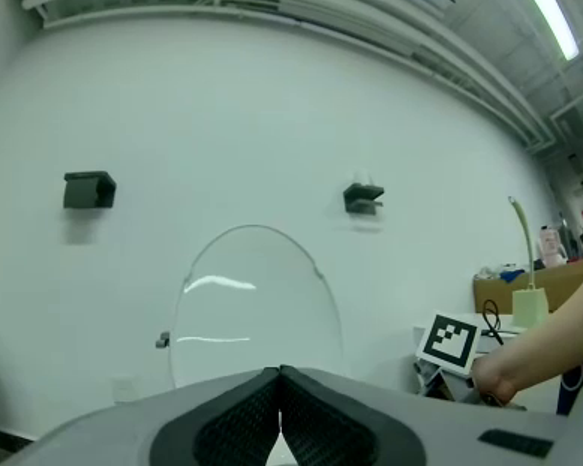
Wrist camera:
(1) If you stretched a string from the spot at [173, 225] straight to the spot at [379, 56], how long would it be?
[a] 318.1 cm [b] 212.6 cm
Solution: b
(2) Estimate the camera's range to the spot at [96, 167].
[a] 47.0 cm [b] 72.2 cm
Solution: b
(3) So how far away from us is the spot at [149, 364] in this picture?
[a] 58.2 cm [b] 97.9 cm
Solution: a
(4) Tell me whether the spot at [78, 234] is closer to the camera than the spot at [379, 56].
[a] No [b] Yes
Solution: b
(5) State how much farther from the camera the spot at [243, 53] is than the spot at [173, 225].
[a] 72.0 cm [b] 124.4 cm [c] 41.7 cm
Solution: c
(6) Taking depth into account, what's the distance between the spot at [96, 167] and the spot at [63, 250]?
[a] 36.3 cm [b] 56.4 cm [c] 136.1 cm [d] 87.6 cm
Solution: a
(7) Is the camera more than 30 cm away from the spot at [63, 250]?
[a] Yes [b] No
Solution: a
